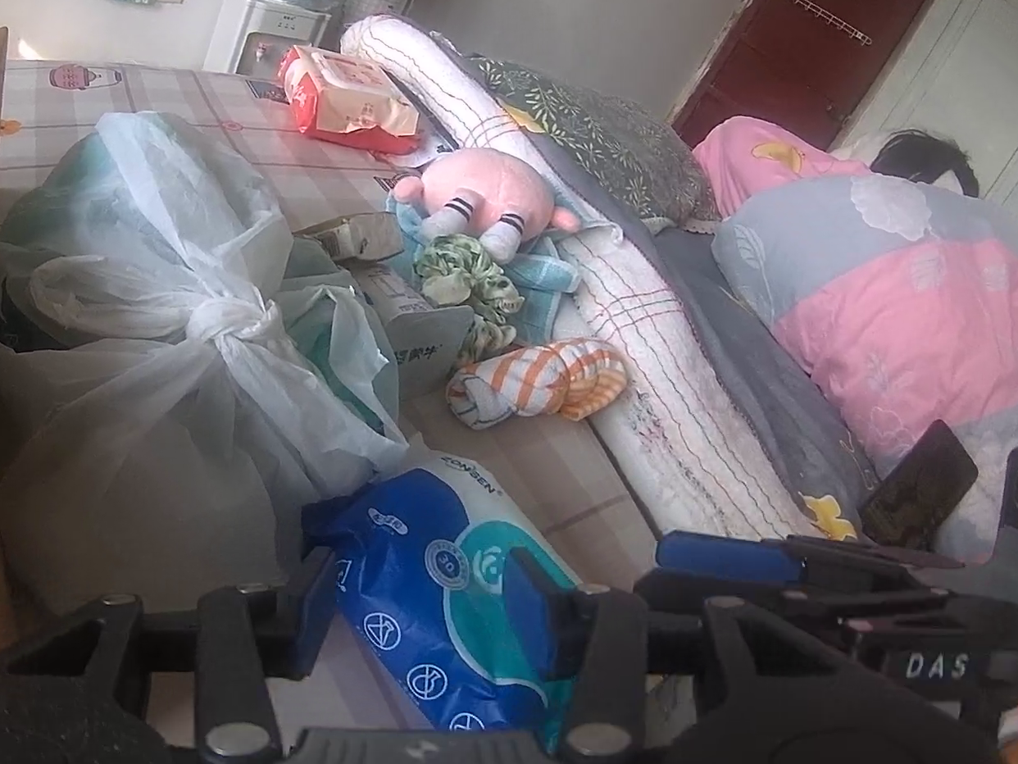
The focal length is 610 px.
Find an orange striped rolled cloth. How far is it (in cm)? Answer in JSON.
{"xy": [538, 384], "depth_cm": 34.9}
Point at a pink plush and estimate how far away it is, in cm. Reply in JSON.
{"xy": [480, 196], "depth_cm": 40.9}
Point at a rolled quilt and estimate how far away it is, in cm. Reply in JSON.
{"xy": [644, 352], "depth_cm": 40.6}
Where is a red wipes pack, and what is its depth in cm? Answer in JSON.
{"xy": [349, 102], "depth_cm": 51.0}
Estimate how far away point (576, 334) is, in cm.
44.1
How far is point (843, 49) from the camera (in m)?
1.810
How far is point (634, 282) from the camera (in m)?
0.440
